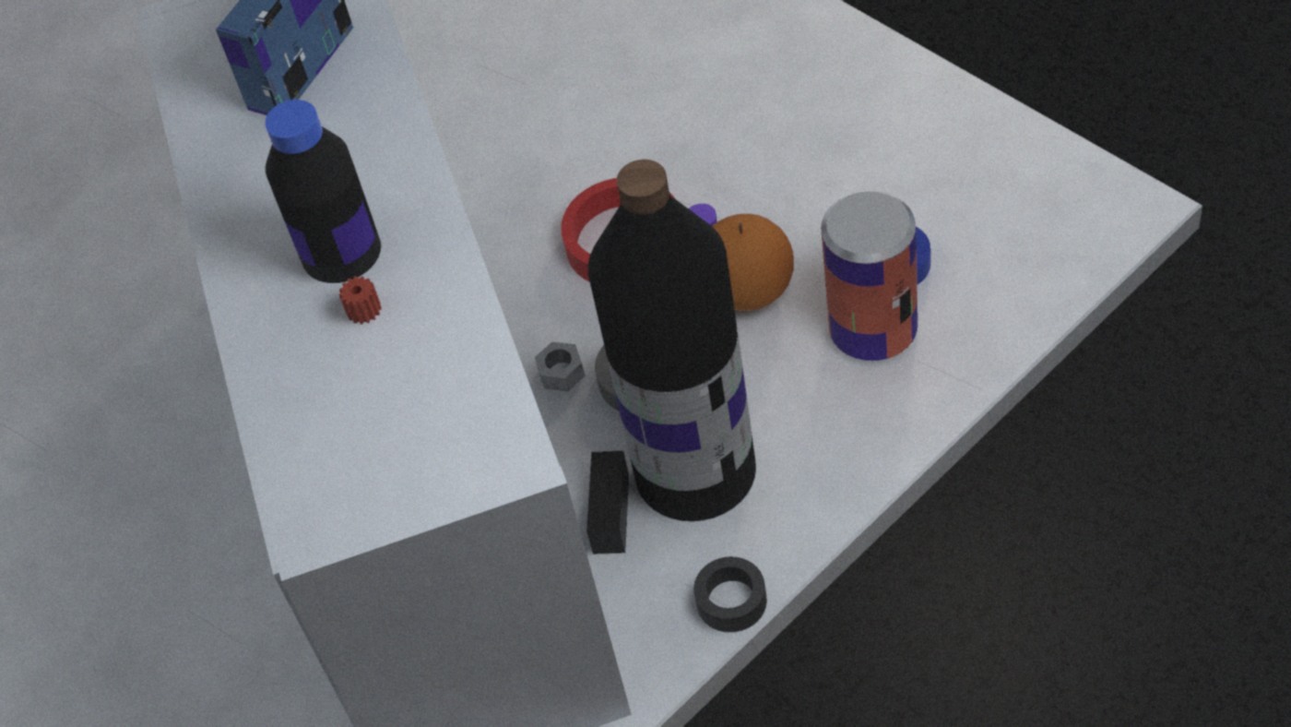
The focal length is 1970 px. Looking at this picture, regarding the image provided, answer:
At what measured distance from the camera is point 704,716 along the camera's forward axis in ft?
7.089

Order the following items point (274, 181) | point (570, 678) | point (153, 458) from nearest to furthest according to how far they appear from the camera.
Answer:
point (274, 181) → point (570, 678) → point (153, 458)

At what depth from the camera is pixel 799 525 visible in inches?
54.21

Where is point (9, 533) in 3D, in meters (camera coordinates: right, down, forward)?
(-0.470, 0.126, 1.457)

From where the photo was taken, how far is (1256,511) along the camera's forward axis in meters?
2.230

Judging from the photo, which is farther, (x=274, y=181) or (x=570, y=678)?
(x=570, y=678)

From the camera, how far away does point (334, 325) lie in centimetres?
117.5

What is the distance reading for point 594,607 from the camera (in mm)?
1190

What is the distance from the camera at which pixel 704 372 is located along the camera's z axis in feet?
4.134

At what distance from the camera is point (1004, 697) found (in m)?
2.130

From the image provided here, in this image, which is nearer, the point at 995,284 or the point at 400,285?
the point at 400,285

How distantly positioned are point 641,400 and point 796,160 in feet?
1.234

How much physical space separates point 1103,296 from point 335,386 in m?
0.614

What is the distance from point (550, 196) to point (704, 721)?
78.4cm

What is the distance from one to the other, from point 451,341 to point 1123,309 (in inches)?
57.10

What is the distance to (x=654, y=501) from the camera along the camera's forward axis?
1.388 meters

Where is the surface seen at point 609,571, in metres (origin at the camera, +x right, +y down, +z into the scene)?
(-0.025, 0.145, 1.373)
